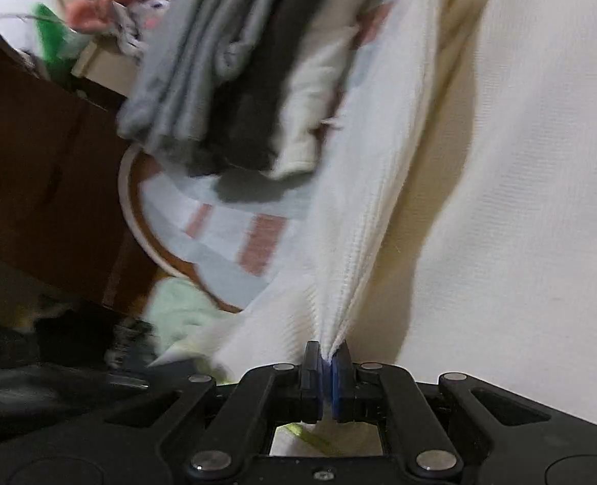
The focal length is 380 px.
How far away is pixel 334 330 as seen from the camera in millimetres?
128

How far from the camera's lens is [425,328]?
0.145m

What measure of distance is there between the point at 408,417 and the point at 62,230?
0.713 meters

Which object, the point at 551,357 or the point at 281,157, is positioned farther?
the point at 281,157

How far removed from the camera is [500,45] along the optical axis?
165 mm

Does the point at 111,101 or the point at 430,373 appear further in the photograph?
the point at 111,101

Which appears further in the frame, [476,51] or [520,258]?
[476,51]

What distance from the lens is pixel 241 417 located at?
0.227 feet

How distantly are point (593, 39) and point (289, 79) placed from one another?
0.864ft

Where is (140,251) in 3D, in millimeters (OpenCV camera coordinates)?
(-302, 14, 688)

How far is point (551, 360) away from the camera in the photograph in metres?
0.095

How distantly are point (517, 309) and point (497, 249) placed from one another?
0.026m

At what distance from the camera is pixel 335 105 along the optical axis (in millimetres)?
323

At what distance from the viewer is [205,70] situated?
304 mm

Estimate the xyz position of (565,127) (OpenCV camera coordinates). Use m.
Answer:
(0.105, -0.048, 0.120)

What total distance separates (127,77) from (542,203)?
940mm

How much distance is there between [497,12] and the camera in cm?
17.4

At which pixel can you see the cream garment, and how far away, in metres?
(557,164), 0.119 metres
